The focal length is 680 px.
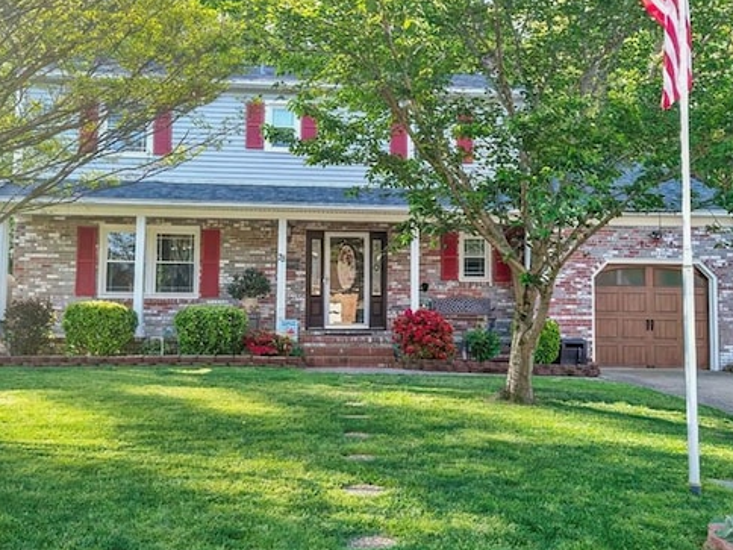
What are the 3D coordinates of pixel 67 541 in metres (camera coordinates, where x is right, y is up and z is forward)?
(-1.47, -1.31, 3.42)

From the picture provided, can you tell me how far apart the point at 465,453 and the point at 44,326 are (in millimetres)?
9595

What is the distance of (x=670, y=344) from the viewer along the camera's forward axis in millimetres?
13623

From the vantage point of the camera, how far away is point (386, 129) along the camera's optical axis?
8.30m

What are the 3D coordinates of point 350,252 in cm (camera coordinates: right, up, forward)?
(-33, 48, 1440)

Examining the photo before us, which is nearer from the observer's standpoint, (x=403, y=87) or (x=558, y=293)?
(x=403, y=87)

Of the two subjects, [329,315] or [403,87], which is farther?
[329,315]

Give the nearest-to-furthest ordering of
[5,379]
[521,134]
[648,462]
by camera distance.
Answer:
1. [648,462]
2. [521,134]
3. [5,379]

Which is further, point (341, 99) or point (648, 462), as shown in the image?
point (341, 99)

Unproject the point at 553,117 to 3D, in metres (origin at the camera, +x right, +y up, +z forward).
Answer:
(1.73, 1.45, 6.26)

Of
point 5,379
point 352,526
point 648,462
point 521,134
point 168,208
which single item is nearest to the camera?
point 352,526

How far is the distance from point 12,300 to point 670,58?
12824mm

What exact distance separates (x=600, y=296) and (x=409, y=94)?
8201mm

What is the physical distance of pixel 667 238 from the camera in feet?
44.8

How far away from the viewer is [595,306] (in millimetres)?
13733

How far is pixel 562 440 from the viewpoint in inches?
236

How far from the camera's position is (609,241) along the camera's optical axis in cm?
1364

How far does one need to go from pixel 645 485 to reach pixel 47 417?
17.3ft

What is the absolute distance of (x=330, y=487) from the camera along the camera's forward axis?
4.43 m

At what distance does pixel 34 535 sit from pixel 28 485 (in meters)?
0.98

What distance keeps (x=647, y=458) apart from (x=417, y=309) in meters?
7.50

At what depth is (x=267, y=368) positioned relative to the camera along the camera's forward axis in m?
11.2

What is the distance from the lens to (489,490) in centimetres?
440
